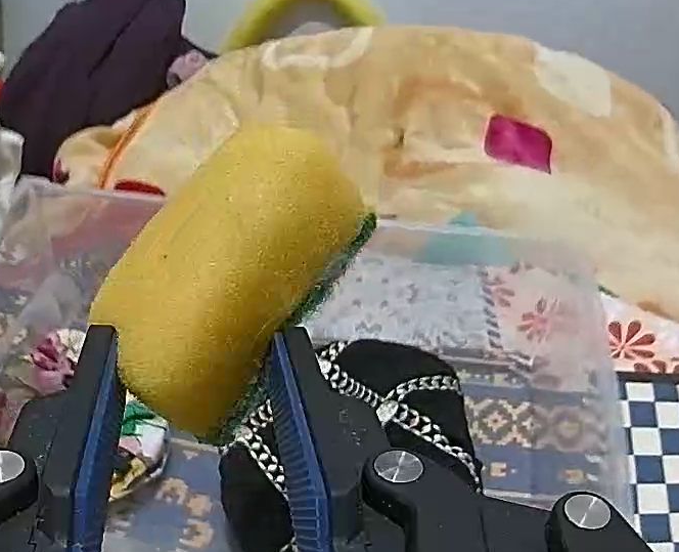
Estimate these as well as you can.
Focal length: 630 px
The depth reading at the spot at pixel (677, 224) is 65.4 cm.
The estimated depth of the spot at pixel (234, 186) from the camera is 12.3 cm.
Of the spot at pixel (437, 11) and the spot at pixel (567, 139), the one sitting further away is the spot at pixel (437, 11).
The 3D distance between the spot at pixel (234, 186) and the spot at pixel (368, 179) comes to 57.1 cm.
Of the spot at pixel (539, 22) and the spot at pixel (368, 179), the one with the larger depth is the spot at pixel (539, 22).
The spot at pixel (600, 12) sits 140.1 cm from the camera.
